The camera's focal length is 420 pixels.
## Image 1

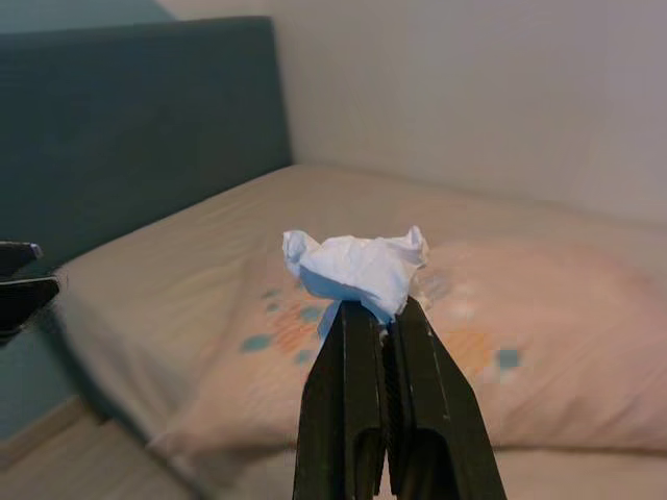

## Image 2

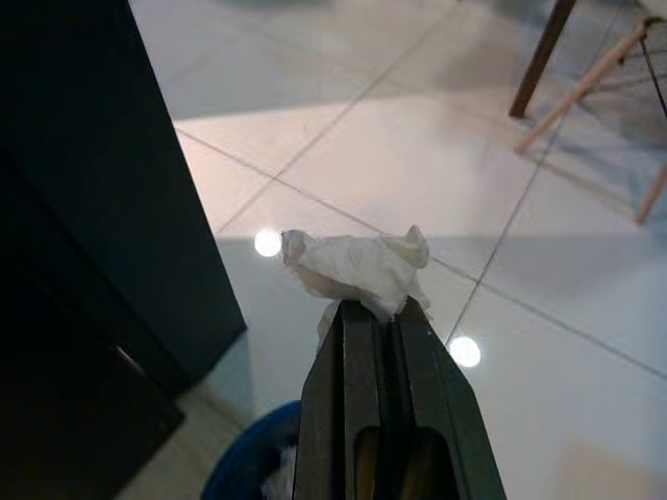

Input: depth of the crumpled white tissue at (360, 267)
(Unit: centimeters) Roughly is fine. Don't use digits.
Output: nine centimetres
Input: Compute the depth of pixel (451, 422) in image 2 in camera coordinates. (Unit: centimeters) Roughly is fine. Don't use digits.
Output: seven centimetres
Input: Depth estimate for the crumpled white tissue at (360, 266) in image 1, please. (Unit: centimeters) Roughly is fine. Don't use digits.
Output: nine centimetres
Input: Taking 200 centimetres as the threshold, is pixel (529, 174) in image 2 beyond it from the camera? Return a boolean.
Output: false
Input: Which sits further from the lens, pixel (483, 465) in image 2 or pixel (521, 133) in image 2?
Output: pixel (521, 133) in image 2
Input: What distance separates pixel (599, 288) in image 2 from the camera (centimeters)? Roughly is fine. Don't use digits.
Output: eighty-seven centimetres
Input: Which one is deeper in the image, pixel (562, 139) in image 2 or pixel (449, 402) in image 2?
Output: pixel (562, 139) in image 2
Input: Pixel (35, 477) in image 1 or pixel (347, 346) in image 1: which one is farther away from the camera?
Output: pixel (35, 477) in image 1
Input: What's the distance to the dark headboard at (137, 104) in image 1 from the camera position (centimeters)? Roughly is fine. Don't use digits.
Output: ninety-four centimetres
